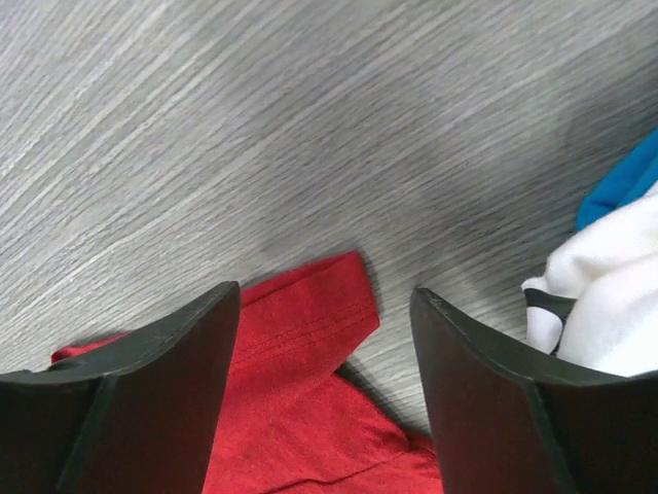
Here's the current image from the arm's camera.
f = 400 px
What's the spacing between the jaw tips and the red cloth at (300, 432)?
approximately 3.2in

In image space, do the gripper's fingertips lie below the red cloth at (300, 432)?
no

